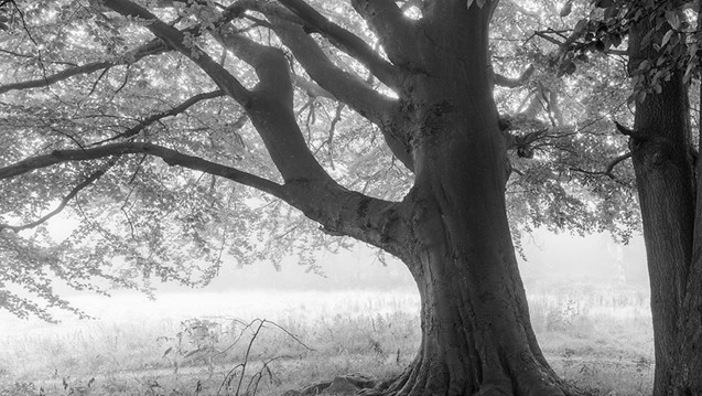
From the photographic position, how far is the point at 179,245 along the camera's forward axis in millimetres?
12162

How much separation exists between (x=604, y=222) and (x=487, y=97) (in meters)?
3.82

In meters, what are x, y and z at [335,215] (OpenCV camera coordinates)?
(-0.07, 0.19, 6.82)

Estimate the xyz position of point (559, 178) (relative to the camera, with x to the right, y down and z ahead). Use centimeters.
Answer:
(298, -28, 749)

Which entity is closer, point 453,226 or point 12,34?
point 453,226

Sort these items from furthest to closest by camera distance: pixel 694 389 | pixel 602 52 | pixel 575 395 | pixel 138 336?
pixel 138 336 > pixel 575 395 > pixel 694 389 > pixel 602 52

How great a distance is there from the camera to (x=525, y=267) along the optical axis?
50.3 metres

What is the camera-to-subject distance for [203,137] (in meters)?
9.43

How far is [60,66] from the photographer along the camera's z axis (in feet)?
29.2

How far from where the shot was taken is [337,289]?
44.0 m

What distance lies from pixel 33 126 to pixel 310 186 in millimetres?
3552

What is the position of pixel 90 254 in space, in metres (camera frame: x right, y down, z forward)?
(-4.16, 0.92, 10.98)

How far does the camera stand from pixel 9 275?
1053cm

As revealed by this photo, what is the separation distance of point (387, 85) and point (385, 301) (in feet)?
54.7

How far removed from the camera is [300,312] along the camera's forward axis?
1948cm

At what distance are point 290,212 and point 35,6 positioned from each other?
277 inches

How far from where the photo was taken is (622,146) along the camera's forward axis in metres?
7.48

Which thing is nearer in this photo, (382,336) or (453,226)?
(453,226)

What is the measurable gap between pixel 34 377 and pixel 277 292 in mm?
28460

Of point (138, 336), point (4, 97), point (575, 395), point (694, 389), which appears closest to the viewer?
point (694, 389)

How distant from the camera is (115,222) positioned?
11.8 metres

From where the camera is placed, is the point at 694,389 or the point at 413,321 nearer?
the point at 694,389

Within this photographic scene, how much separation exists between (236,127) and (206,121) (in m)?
0.92
